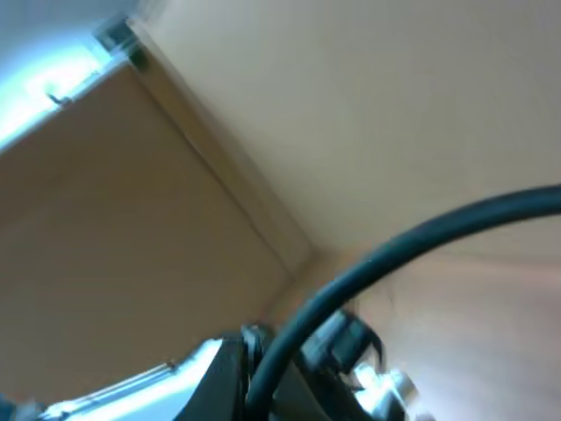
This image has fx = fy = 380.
How far is the pale wall located at (447, 94) away from the surface at (4, 241), in centimeters? Number only. Answer: 88
I want to know how far the surface at (177, 181) is from the surface at (54, 21). Measure in centimeters. Number only. Answer: 169
In this image, which is closer: the pale wall located at (447, 94) or the surface at (177, 181)? Answer: pale wall located at (447, 94)
Would you say the surface at (535, 401) or the surface at (304, 242) is farther from the camera? Answer: surface at (304, 242)
Tell me if the surface at (4, 241) is nearer to the camera than 40 cm. Yes or no? Answer: no
Distance of the surface at (556, 308) from the lens, in centimeters? Number only. Answer: 62
